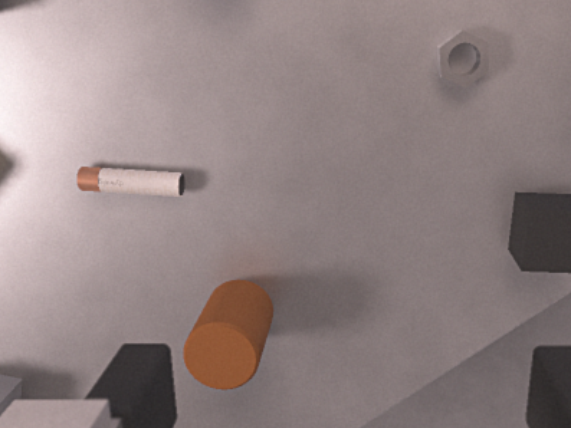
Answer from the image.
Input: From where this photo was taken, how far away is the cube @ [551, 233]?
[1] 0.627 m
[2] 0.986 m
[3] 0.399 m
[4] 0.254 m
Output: 4
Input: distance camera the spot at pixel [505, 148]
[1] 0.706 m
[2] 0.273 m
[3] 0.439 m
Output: 2
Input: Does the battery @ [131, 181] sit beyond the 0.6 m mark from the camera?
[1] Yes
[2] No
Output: 2
